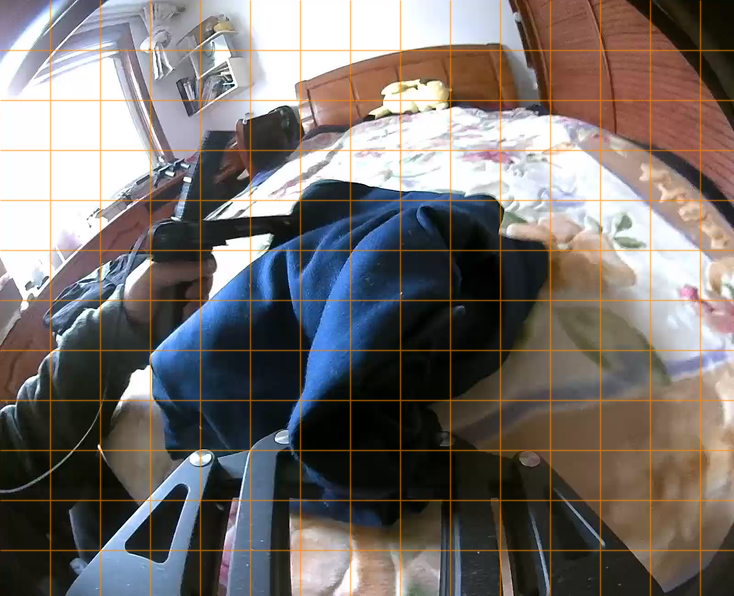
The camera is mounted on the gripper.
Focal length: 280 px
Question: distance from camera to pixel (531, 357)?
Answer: about 145mm

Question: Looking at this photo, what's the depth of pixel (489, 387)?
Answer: about 141mm

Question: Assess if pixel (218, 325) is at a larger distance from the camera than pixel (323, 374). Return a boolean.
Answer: true

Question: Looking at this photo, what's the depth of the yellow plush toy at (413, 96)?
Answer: about 1180mm

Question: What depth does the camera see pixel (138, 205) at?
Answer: about 957mm

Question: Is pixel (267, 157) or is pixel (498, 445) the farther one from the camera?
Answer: pixel (267, 157)

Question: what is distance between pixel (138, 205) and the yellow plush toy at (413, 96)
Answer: about 1507mm

